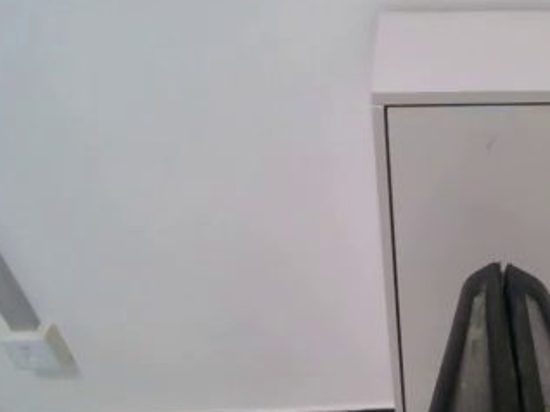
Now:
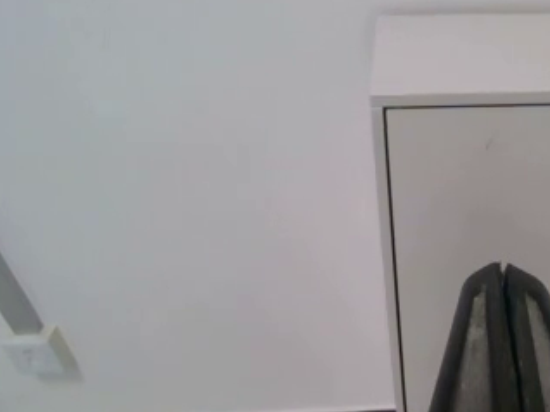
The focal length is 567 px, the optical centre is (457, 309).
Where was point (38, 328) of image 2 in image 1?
[35, 324]
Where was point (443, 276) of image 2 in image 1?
[443, 276]
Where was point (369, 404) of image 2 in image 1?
[367, 402]
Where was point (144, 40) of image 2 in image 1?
[143, 35]
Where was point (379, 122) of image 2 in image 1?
[380, 120]
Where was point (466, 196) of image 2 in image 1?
[467, 196]
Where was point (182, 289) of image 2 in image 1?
[180, 287]
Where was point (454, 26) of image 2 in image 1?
[456, 24]
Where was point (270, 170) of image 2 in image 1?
[270, 167]
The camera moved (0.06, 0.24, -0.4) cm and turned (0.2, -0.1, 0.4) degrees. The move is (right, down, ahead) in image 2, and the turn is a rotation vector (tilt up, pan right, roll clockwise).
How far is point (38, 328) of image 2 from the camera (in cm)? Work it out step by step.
Same point in image 1: (35, 324)
Lens distortion: small
Without the rotation = (35, 324) rotated by (-0.2, 0.1, -0.4) degrees = (37, 329)
Disparity in x = 37 - 38 = -1 px, too small to triangulate
Depth ≈ 83.0 cm
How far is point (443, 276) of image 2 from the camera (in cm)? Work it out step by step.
Same point in image 1: (443, 276)
Lens distortion: small
Without the rotation = (443, 276) rotated by (-0.2, 0.1, -0.4) degrees = (444, 278)
Disparity in y = 278 - 276 = 2 px, too small to triangulate
Depth ≈ 51.1 cm
